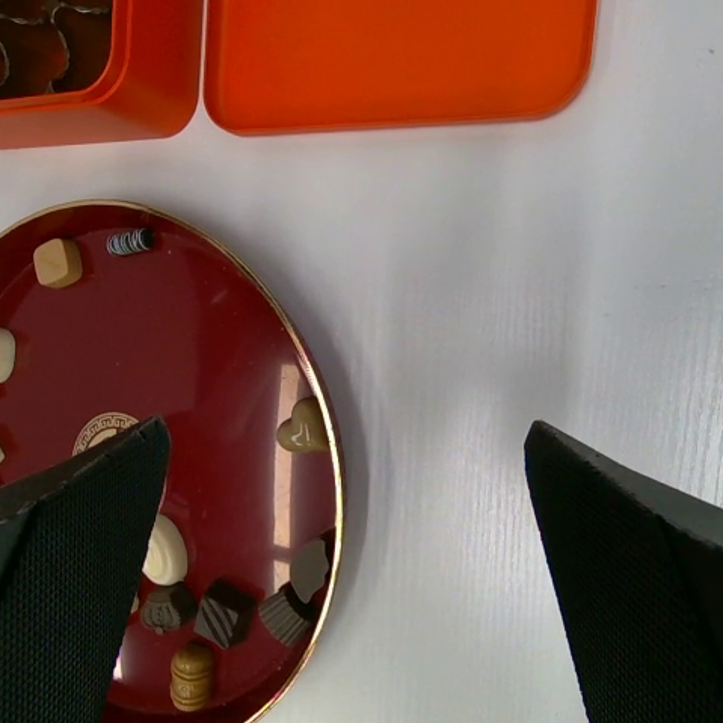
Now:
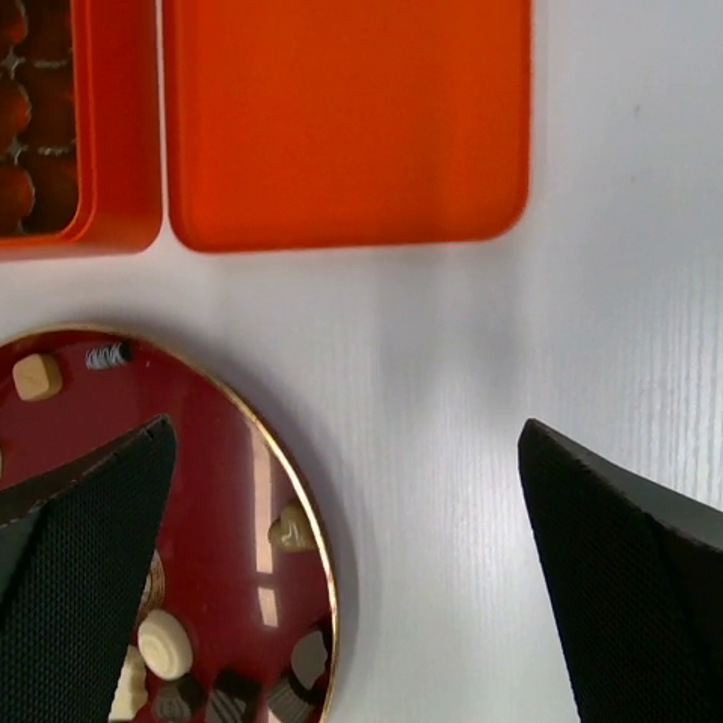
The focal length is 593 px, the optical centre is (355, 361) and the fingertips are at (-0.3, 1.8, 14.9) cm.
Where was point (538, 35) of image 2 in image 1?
out of view
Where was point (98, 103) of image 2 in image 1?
out of view
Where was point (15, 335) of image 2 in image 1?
[39, 212]
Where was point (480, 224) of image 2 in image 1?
[534, 99]
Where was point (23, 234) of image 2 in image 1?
[50, 94]
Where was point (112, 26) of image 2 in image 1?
out of view
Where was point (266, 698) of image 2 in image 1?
[260, 609]
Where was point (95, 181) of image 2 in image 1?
[129, 37]
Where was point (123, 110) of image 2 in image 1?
out of view
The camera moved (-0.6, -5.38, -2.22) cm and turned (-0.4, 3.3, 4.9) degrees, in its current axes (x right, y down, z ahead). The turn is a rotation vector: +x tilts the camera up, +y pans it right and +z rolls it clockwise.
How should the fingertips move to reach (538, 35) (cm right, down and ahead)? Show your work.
In image 1: out of view, so can't triangulate
Depth by eye ≈ 26.2 cm
Right of the camera ≈ 8.2 cm
Down from the camera ≈ -14.6 cm
Offset = (right, down, depth) - fingertips = (8.2, -14.6, 26.2) - (-0.3, 1.8, 14.9) = (8.5, -16.4, 11.3) cm
Between the fingers? no
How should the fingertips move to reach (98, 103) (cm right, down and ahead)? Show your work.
In image 1: out of view, so can't triangulate
Depth by eye ≈ 27.5 cm
Right of the camera ≈ -12.0 cm
Down from the camera ≈ -12.1 cm
Offset = (right, down, depth) - fingertips = (-12.0, -12.1, 27.5) - (-0.3, 1.8, 14.9) = (-11.7, -13.9, 12.6) cm
Between the fingers? no
